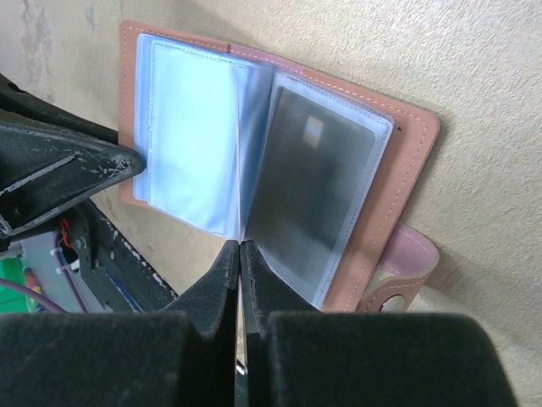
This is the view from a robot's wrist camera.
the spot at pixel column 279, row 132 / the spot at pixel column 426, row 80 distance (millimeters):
61
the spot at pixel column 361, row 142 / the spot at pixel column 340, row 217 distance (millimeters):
31
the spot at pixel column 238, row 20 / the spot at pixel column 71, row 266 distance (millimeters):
426
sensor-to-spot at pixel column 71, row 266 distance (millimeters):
472
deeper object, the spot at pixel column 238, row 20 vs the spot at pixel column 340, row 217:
spot at pixel column 238, row 20
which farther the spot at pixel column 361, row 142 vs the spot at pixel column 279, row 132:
spot at pixel column 279, row 132
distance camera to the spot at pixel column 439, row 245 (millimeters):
136
